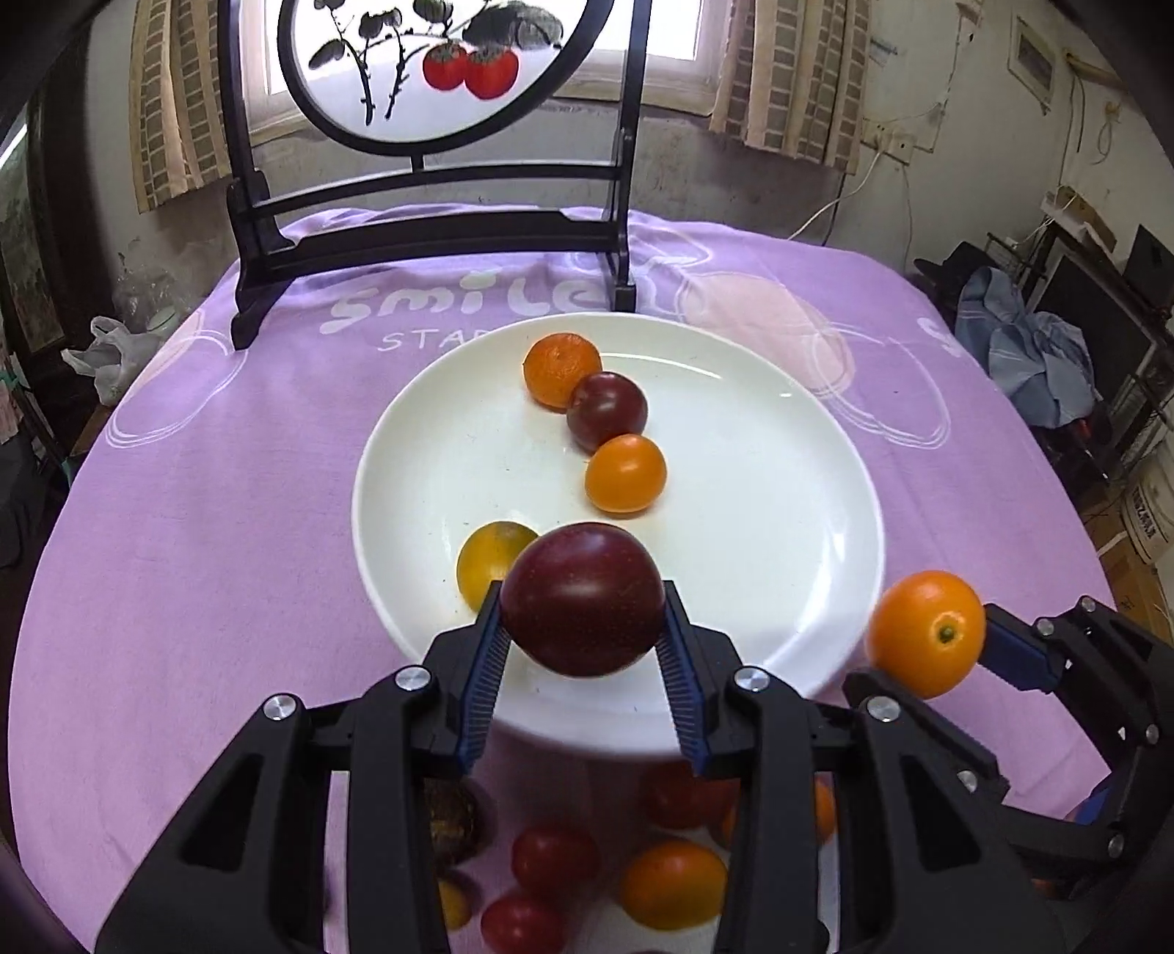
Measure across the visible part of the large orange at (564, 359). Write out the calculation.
Actual size: about 4.4 cm
Opposite edges: (532, 395), (585, 338)
Size in the image = sqrt((585 - 532)^2 + (395 - 338)^2) = 78 px
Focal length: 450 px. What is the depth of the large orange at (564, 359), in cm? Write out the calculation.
Depth = focal length * actual size / size in the image = 450 * 4.4 / 78 = 25.4 cm
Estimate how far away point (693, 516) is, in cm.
22.1
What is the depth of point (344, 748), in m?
0.065
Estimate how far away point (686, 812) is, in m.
0.122
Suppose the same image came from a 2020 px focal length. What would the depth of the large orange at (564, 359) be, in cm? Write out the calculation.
Depth = focal length * actual size / size in the image = 2020 * 4.4 / 78 = 113.9 cm
